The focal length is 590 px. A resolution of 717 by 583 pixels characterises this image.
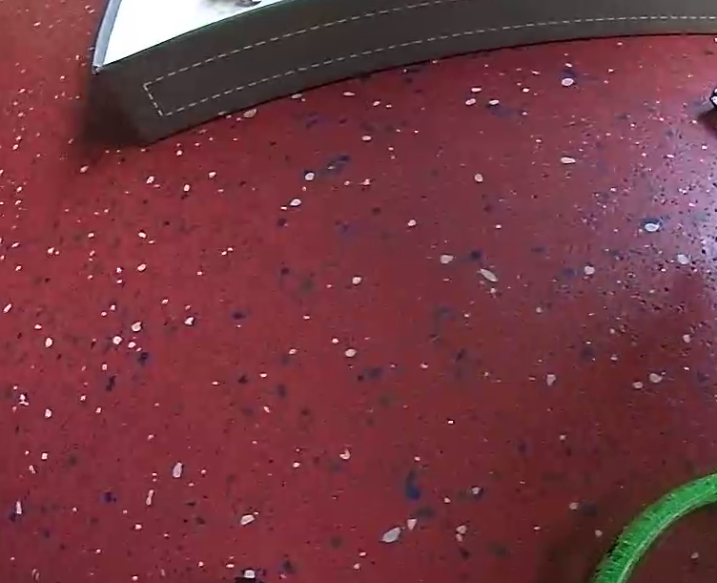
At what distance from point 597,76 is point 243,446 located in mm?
145

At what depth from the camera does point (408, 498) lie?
0.385 ft

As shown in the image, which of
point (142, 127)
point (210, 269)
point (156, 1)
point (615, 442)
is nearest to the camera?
point (615, 442)

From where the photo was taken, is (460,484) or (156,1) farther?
(156,1)

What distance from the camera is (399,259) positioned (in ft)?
0.474

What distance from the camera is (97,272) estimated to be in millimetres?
165

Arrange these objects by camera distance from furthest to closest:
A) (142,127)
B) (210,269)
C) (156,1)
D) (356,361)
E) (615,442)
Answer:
(156,1) → (142,127) → (210,269) → (356,361) → (615,442)

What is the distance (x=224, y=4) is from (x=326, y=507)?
0.634 ft

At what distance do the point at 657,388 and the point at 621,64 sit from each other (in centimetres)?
10.9

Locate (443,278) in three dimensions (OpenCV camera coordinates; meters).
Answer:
(0.020, -0.003, 0.140)

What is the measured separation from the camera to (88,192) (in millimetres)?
182

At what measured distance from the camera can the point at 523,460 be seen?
11.6 cm

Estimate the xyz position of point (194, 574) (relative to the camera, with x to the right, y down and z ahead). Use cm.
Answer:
(-4.0, 6.1, 11.9)

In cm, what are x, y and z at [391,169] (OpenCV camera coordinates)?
(0.8, -3.3, 15.8)

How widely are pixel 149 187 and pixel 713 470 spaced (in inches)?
6.84

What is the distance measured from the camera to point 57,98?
0.713ft

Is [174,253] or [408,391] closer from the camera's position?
[408,391]

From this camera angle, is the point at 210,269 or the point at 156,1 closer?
the point at 210,269

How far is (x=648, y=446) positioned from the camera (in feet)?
0.366

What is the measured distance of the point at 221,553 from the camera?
120 mm

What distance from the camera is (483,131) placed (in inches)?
6.27

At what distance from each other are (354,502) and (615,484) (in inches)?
2.21

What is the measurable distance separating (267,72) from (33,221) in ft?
0.307
